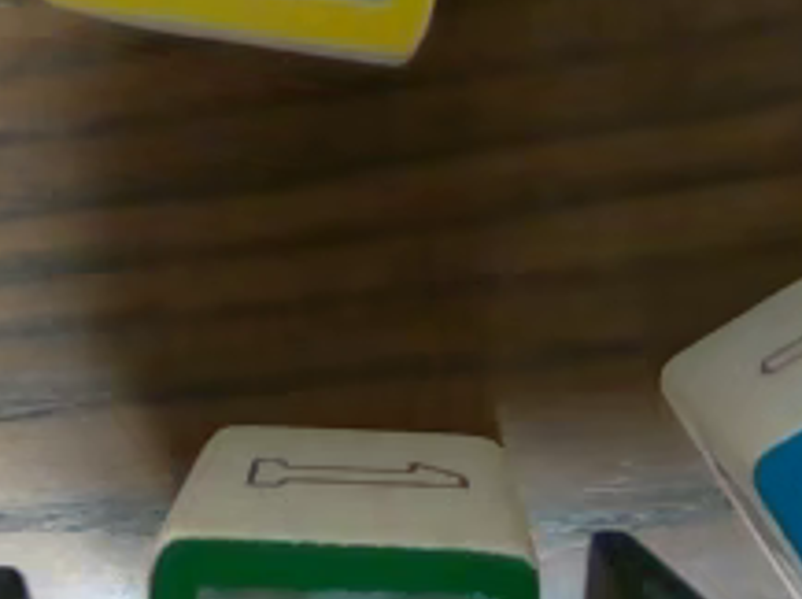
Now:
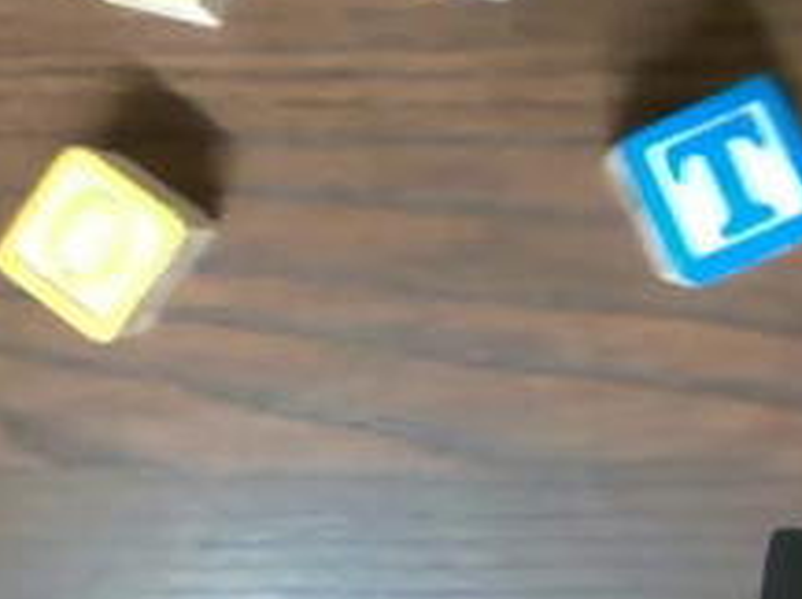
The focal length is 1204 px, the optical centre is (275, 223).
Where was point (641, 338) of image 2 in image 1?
out of view
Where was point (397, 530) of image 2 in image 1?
out of view
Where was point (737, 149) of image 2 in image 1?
out of view
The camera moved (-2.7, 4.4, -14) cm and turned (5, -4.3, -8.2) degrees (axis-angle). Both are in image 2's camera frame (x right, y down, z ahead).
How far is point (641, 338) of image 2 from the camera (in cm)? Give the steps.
In image 1: out of view, so can't triangulate
Depth by eye ≈ 25.0 cm
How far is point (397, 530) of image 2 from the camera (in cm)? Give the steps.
In image 1: out of view, so can't triangulate
Depth by eye ≈ 25.8 cm
